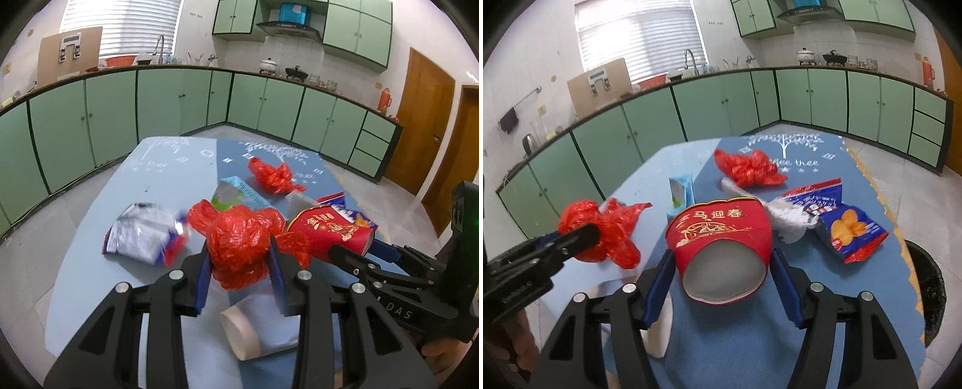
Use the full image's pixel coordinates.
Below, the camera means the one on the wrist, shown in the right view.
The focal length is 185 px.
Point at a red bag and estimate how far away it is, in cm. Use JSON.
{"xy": [749, 169], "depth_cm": 27.9}
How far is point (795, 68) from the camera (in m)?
1.562
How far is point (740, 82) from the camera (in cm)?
162.1
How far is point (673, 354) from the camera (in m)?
0.119
